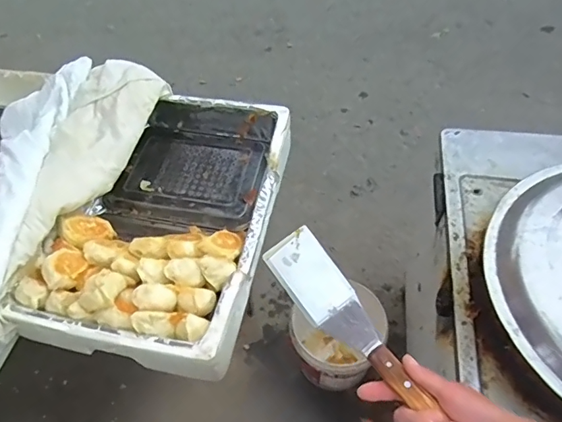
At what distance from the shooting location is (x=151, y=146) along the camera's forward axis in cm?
110.2

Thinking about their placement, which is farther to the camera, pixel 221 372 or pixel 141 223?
pixel 141 223

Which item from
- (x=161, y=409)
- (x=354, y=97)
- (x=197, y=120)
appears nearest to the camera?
(x=197, y=120)

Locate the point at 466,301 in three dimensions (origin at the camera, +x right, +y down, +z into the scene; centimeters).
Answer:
(34.1, 16.6, 87.5)

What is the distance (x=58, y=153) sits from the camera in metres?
0.926

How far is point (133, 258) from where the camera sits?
0.845 meters

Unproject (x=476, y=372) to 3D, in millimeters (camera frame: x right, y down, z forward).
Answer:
(324, 268, 791)

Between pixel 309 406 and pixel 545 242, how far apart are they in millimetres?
896

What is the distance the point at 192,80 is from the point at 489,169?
1.724 metres

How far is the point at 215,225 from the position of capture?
3.216ft

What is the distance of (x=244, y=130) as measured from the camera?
1131 millimetres

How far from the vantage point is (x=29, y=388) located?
145.8cm

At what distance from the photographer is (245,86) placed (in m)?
2.354

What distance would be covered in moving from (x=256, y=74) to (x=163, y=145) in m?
1.339

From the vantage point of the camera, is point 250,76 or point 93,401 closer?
point 93,401

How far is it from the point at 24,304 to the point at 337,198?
1.356 meters

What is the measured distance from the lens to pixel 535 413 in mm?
750

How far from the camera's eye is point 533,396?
761 millimetres

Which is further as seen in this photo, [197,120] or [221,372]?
[197,120]

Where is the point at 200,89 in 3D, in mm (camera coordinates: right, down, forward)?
(-427, -645, 2457)

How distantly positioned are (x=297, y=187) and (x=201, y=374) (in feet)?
4.087

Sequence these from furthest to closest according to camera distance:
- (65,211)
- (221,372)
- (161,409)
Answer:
(161,409), (65,211), (221,372)

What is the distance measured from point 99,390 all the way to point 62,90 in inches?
37.37
